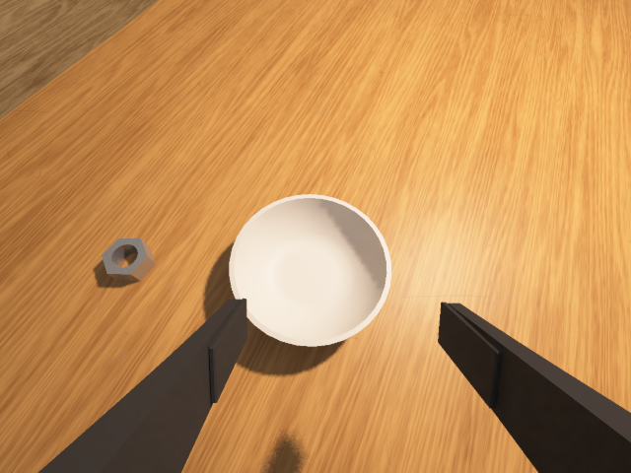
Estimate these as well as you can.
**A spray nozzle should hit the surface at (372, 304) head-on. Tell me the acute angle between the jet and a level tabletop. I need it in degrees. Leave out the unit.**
27

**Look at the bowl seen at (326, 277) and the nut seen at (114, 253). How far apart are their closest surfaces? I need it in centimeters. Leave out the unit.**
6.1

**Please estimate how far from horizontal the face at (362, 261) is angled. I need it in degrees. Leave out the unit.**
47

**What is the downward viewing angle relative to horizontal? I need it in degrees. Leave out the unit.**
63

